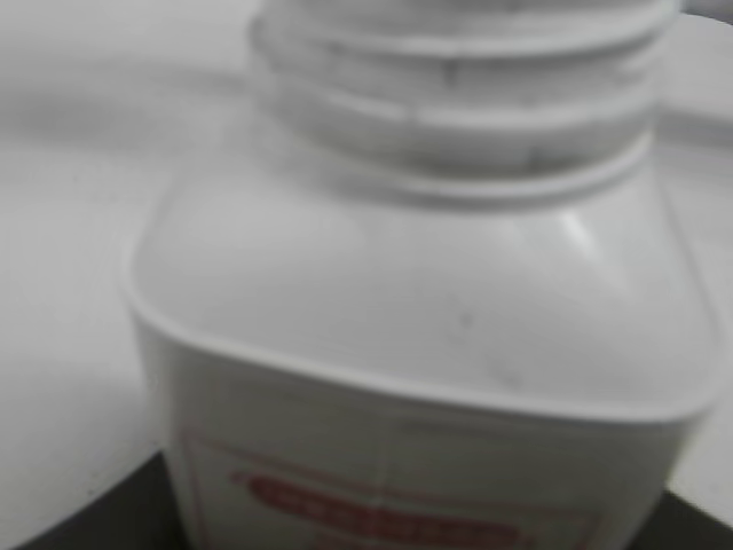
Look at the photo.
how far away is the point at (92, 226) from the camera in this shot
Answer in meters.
The point at (92, 226) sits about 0.175m away.

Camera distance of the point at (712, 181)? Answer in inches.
9.4in.

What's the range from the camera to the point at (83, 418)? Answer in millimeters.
Estimated at 124mm.

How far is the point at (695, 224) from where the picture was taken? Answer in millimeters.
Approximately 212mm.

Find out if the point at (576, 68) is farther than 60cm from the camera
Nope.

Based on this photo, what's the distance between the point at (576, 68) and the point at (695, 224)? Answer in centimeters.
About 13.3cm apart.

